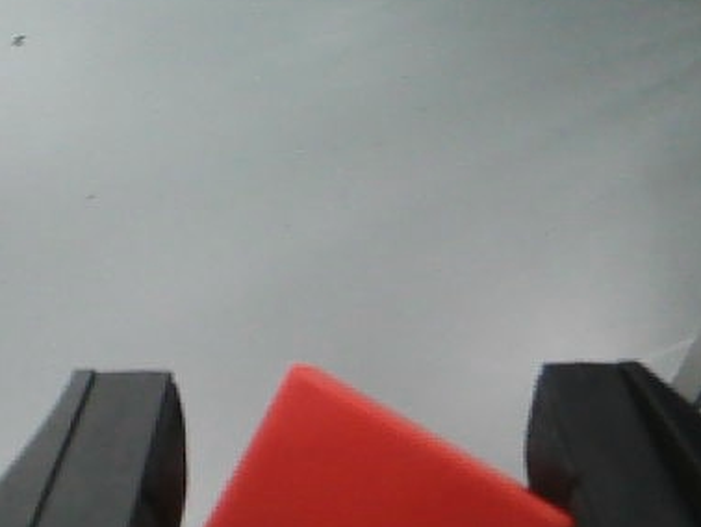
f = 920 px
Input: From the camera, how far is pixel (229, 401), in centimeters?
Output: 116.9 centimeters.
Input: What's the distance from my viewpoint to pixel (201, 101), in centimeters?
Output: 138.2 centimeters.
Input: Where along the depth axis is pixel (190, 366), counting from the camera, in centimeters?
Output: Approximately 119.1 centimeters.
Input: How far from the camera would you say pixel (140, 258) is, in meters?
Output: About 1.263 meters.
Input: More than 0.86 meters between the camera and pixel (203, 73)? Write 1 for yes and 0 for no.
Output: 1
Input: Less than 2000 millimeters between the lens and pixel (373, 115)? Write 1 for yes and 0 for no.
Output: 1
